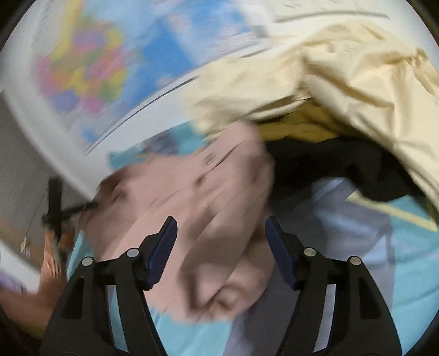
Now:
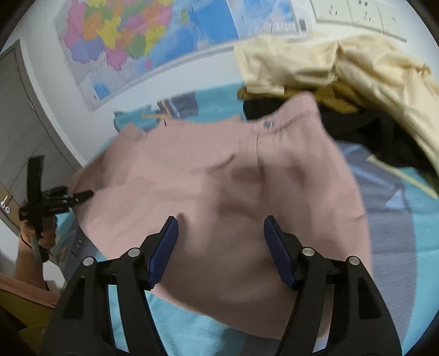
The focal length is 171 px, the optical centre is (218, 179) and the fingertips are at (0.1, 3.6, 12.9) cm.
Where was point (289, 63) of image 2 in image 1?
[241, 102]
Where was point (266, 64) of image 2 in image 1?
[216, 109]
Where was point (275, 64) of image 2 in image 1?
[227, 106]
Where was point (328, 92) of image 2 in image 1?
[297, 119]
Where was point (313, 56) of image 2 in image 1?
[273, 77]
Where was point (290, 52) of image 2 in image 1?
[245, 80]
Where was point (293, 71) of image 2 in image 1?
[247, 111]
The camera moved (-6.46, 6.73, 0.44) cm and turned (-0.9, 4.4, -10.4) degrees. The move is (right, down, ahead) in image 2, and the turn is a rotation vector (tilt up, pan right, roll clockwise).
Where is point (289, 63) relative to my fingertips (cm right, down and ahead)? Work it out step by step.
Match in image 1: (241, 102)
Lens distortion: too large to triangulate
Estimated depth: about 17.1 cm
Right of the camera: about 9.3 cm
Down from the camera: about -15.3 cm
Offset = (right, down, depth) - fingertips = (9.3, -15.3, 17.1) - (0.1, 3.6, 12.9) = (9.2, -18.9, 4.2) cm
Would closing now pinch that exact spot? no
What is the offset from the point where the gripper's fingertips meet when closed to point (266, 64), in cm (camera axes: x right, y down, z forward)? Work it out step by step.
Match in image 1: (216, 109)
Lens distortion: too large to triangulate
Estimated depth: about 18.7 cm
Right of the camera: about 6.4 cm
Down from the camera: about -15.7 cm
Offset = (right, down, depth) - fingertips = (6.4, -15.7, 18.7) - (0.1, 3.6, 12.9) = (6.3, -19.3, 5.8) cm
Would closing now pinch that exact spot? no
